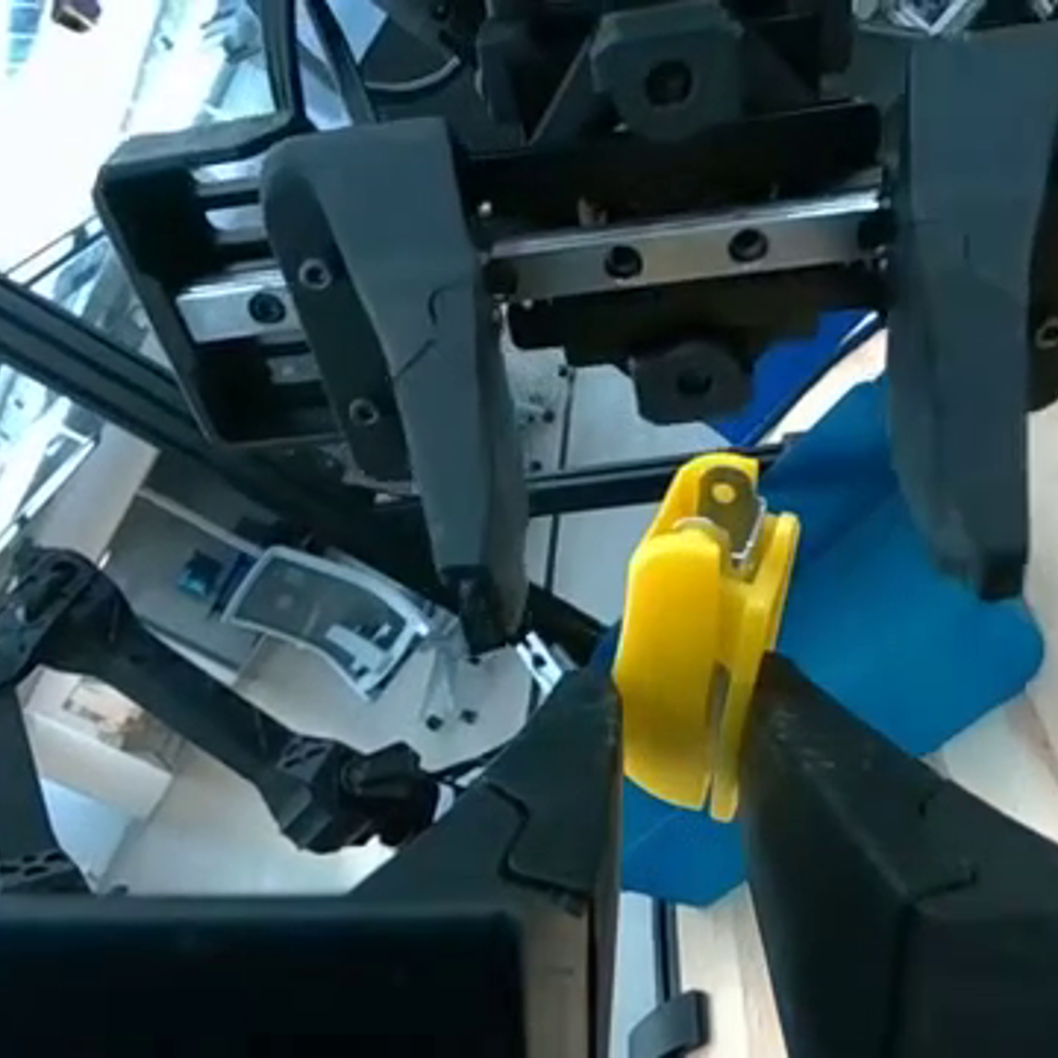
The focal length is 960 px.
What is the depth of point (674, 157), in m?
0.149
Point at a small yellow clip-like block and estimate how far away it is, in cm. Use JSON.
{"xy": [709, 568], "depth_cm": 9.2}
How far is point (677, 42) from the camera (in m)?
0.137
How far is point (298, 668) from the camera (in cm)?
361.0
